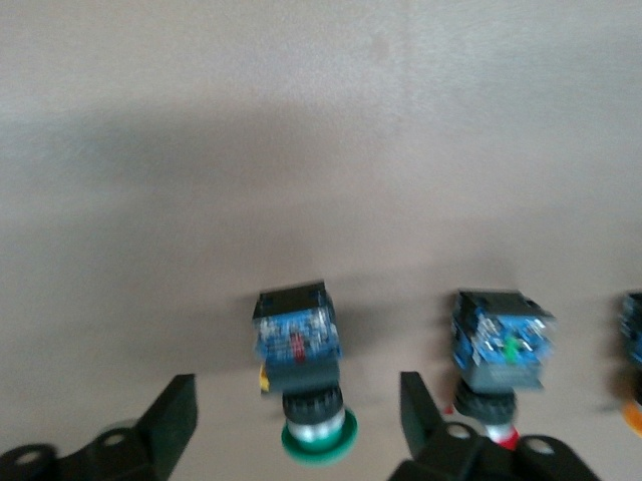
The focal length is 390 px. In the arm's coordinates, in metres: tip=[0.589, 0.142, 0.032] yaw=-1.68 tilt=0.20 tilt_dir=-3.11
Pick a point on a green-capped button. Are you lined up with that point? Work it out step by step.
Green-capped button: at (306, 386)
Going straight down, the gripper lands at: (297, 378)
Offset right in the image ~ 0.003 m
Offset up in the image ~ -0.004 m
Image right, in the arm's axes = (cos(yaw), sin(yaw)) = (cos(-1.68), sin(-1.68)) = (-0.109, -0.994)
Image up, in the arm's axes = (-sin(yaw), cos(yaw)) = (0.994, -0.109)
Move = offset right * image right + offset up * image up = 0.003 * (-0.109, -0.994) + (-0.004) * (0.994, -0.109) = (-0.004, -0.003) m
Goal = tip + move = (0.589, 0.142) + (-0.004, -0.003) = (0.585, 0.139) m
Distance to move = sqrt((-0.004)**2 + (-0.003)**2) = 0.005 m
Lined up (within 0.02 m)? 0.005 < 0.02, so yes
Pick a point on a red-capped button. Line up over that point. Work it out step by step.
Red-capped button: at (500, 352)
Going straight down, the gripper lands at: (297, 378)
Offset right in the image ~ 0.091 m
Offset up in the image ~ 0.006 m
Image right, in the arm's axes = (cos(yaw), sin(yaw)) = (cos(-1.68), sin(-1.68)) = (-0.109, -0.994)
Image up, in the arm's axes = (-sin(yaw), cos(yaw)) = (0.994, -0.109)
Move = offset right * image right + offset up * image up = 0.091 * (-0.109, -0.994) + 0.006 * (0.994, -0.109) = (-0.004, -0.091) m
Goal = tip + move = (0.589, 0.142) + (-0.004, -0.091) = (0.585, 0.051) m
Distance to move = sqrt((-0.004)**2 + (-0.091)**2) = 0.091 m
Lined up already (within 0.02 m)? 0.091 >= 0.02, so no
